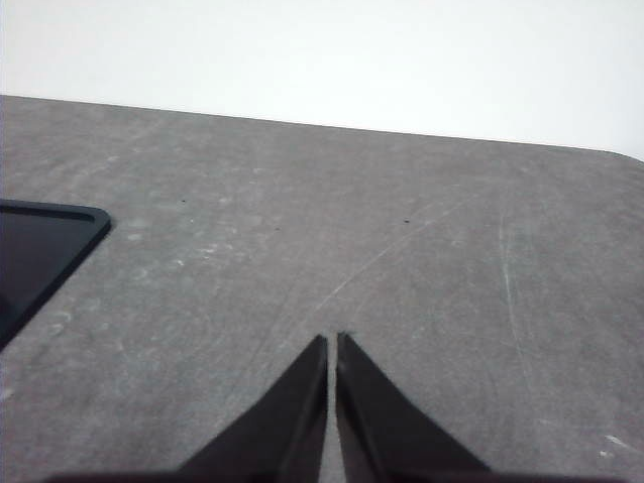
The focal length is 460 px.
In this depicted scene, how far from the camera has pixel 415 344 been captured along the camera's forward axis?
31.2cm

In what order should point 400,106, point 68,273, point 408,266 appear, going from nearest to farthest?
point 68,273
point 408,266
point 400,106

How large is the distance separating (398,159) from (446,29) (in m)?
0.194

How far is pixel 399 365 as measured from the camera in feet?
0.965

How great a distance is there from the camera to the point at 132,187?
0.479 meters

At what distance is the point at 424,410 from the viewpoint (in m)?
0.266

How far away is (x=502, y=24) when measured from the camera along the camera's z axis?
617 millimetres

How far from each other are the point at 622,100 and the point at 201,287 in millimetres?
658

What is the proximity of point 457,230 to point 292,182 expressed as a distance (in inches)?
7.54

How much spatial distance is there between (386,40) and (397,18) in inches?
1.21

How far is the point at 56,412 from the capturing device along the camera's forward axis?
24.8 cm

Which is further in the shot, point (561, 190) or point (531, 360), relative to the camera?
point (561, 190)

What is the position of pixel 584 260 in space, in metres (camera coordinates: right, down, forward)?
(0.244, 0.018, 0.422)

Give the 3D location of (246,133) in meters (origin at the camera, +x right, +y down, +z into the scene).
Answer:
(-0.106, -0.153, 0.648)

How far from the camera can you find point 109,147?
56.2 cm

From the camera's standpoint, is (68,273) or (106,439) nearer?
(106,439)

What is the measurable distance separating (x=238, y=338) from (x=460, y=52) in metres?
0.532

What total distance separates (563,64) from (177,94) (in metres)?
0.560

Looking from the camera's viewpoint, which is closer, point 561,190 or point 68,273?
point 68,273

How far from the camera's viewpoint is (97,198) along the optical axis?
45.3 cm

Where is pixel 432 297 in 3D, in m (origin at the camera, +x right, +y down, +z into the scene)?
(0.087, 0.044, 0.357)

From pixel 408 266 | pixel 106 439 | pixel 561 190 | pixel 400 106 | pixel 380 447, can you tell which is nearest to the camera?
pixel 380 447

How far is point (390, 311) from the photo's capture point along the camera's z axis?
0.340 m
